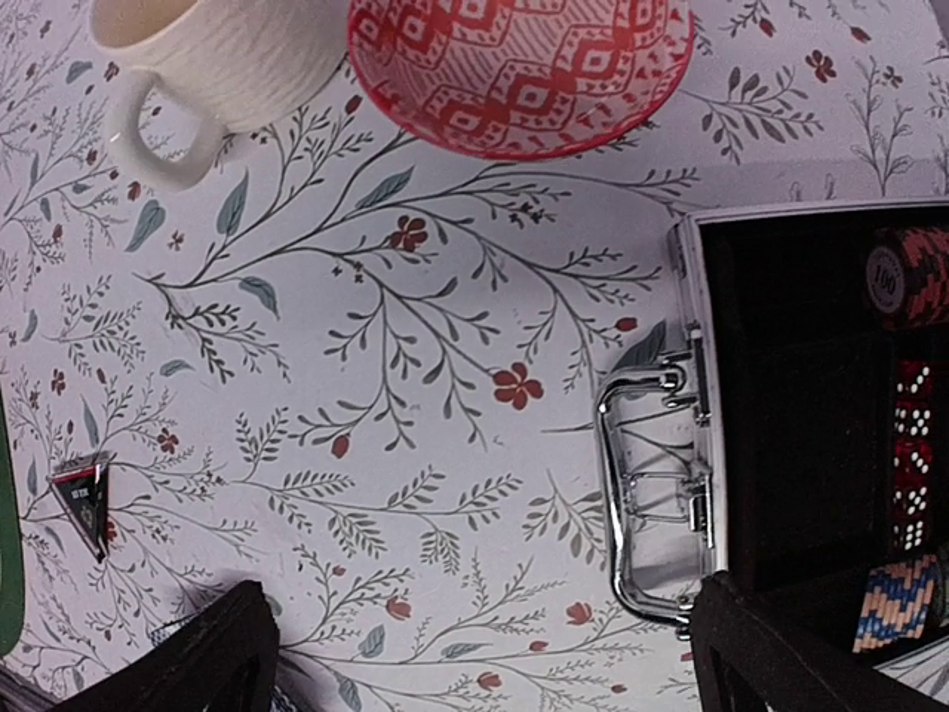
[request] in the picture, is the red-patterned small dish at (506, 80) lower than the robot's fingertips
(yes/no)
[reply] No.
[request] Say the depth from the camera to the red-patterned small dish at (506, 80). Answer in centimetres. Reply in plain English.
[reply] Depth: 18.5 cm.
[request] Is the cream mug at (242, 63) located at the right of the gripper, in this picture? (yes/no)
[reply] no
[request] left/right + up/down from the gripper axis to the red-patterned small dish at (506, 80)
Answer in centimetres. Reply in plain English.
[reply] You'd move 1.1 cm right and 10.8 cm up.
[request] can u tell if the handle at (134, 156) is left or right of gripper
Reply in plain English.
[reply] Should be left.
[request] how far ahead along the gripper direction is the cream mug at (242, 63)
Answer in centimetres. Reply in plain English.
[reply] Approximately 12.9 cm.
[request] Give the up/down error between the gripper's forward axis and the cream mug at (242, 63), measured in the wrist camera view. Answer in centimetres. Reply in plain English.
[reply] Target offset 12.1 cm up.
